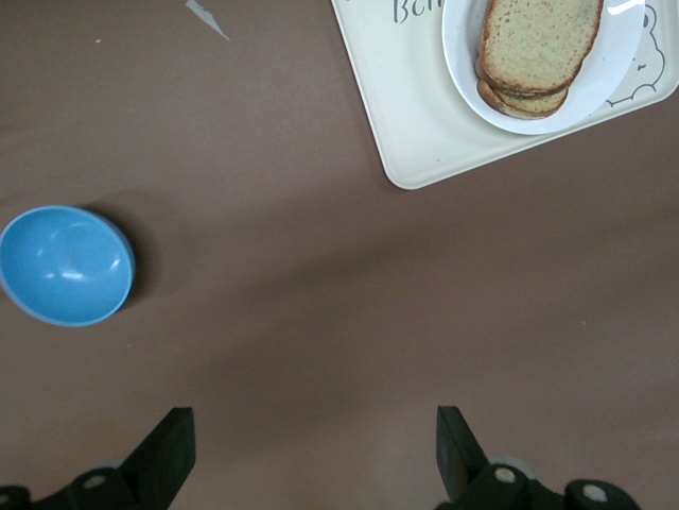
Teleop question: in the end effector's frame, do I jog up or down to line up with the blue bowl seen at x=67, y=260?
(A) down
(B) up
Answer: (B)
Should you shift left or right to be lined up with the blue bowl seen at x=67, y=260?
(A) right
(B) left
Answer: (B)
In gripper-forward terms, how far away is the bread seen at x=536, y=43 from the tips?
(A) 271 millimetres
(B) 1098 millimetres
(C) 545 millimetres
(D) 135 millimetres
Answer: (A)
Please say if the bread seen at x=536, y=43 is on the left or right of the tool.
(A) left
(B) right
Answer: (B)
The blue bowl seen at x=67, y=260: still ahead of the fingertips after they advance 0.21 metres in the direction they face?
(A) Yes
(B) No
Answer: (A)
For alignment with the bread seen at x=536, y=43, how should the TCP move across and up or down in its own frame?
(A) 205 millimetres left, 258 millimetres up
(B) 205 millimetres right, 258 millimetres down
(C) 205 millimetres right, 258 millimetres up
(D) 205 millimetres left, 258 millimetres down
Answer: (C)
